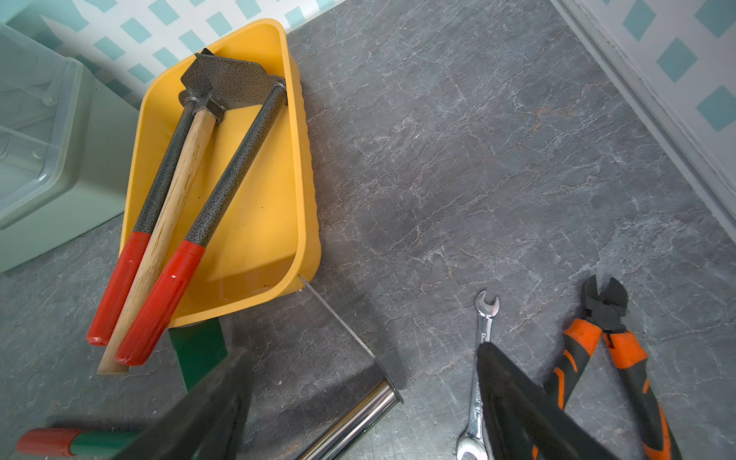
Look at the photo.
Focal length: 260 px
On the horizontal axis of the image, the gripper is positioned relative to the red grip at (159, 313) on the right.
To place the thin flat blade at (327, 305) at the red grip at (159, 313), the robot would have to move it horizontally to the left in the image.
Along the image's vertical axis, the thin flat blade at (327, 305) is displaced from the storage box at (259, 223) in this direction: down.
